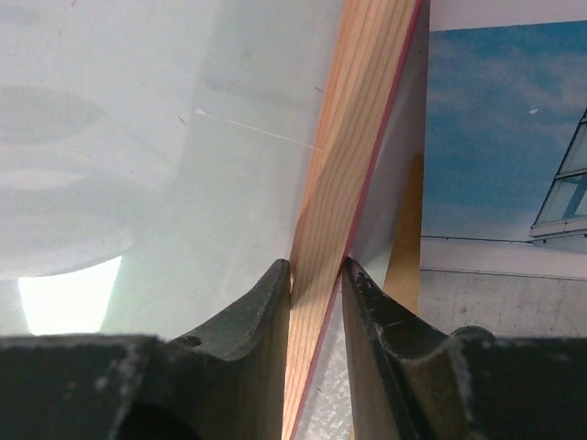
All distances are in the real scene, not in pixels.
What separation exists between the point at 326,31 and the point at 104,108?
96 millimetres

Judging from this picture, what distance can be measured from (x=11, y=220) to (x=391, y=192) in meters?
0.196

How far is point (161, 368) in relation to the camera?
37mm

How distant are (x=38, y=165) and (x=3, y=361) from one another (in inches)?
7.14

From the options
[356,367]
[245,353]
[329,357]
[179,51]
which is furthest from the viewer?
[329,357]

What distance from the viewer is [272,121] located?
0.447 feet

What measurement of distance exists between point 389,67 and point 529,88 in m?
0.037

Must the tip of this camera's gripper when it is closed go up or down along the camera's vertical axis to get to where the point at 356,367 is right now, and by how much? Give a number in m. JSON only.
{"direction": "down", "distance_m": 0.020}

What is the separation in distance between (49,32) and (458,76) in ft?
0.490

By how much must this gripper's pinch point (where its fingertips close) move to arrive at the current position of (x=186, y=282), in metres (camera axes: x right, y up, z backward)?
(-0.058, -0.011, -0.035)

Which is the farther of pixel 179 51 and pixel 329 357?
pixel 329 357

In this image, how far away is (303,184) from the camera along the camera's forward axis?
0.465ft

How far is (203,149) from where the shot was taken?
15.1 centimetres

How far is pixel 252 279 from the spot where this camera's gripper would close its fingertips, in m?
0.033

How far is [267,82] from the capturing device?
131 mm

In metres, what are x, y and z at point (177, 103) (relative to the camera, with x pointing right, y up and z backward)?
(-0.042, 0.043, -0.147)

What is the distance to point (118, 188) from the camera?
17.5 cm

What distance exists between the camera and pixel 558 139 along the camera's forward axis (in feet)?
0.334

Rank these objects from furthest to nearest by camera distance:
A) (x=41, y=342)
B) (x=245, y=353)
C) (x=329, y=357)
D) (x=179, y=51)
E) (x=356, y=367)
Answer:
(x=329, y=357) > (x=179, y=51) > (x=356, y=367) > (x=245, y=353) > (x=41, y=342)

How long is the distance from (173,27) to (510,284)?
0.461 ft

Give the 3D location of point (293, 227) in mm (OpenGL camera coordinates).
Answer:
(0, -3, -151)

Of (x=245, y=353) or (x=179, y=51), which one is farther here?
(x=179, y=51)

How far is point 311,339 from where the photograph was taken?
0.145 m

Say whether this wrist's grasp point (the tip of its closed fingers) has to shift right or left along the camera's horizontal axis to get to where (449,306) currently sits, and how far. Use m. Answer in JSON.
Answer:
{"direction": "right", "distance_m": 0.046}

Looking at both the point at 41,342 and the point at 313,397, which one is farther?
the point at 313,397

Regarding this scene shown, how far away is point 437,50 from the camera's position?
0.342 feet

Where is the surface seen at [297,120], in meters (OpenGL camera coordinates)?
(0.002, 0.033, -0.133)
